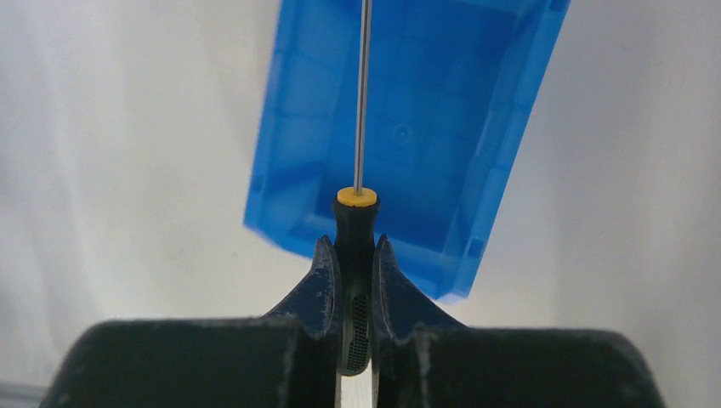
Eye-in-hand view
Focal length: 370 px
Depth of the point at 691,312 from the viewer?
About 0.300 m.
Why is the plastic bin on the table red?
The bin isn't red; it's blue.
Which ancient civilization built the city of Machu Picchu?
Machu Picchu was built by the Inca in the 15th century, so it isn't truly ancient.
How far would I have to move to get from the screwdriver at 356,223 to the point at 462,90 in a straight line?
About 0.212 m.
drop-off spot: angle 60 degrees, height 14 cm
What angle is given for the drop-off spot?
60 degrees
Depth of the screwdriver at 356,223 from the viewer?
About 0.125 m.
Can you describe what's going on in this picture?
Two dark gripper fingers are holding a screwdriver with a black handle, a yellow collar and a thin metal shaft. Behind it, an empty-looking blue plastic bin sits on a pale surface.
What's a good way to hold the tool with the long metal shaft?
Grip it firmly by the handle.
